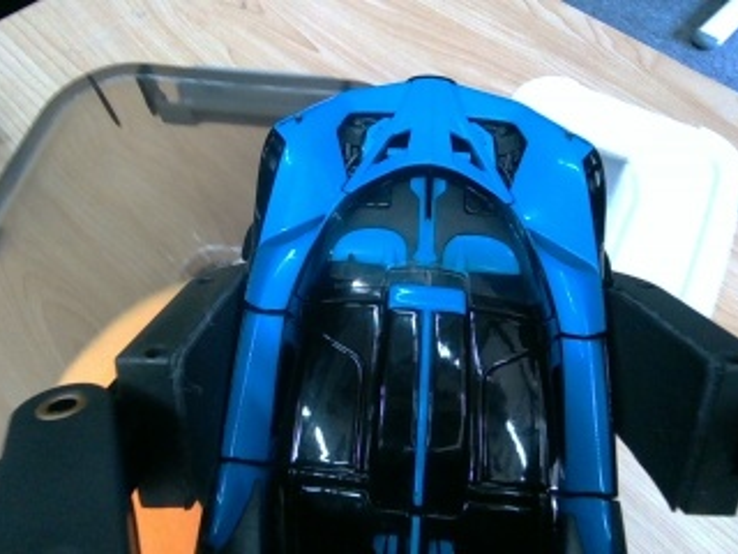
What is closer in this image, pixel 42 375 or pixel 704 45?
pixel 42 375

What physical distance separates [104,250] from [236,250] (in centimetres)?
8.8

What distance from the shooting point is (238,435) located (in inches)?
2.84

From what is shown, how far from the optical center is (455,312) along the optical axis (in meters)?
0.078

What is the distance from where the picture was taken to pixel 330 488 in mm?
71

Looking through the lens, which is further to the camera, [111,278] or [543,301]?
[111,278]

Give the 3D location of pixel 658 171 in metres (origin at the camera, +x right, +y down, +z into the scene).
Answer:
(0.205, -0.074, 0.355)

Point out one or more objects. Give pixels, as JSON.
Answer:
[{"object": "clear plastic container", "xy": [3, 218]}]

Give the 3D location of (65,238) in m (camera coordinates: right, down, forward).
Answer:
(-0.203, -0.026, 0.333)

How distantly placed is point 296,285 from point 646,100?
407mm

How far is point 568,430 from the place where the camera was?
0.073 metres

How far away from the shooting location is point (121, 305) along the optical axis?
12.25 inches

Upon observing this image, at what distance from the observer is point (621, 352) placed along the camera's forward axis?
7.8 centimetres

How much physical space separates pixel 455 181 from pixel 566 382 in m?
0.037

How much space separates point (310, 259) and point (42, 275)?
31.2cm

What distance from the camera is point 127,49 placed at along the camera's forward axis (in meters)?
0.419

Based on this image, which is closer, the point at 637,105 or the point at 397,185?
the point at 397,185

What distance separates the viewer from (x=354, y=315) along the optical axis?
0.262ft
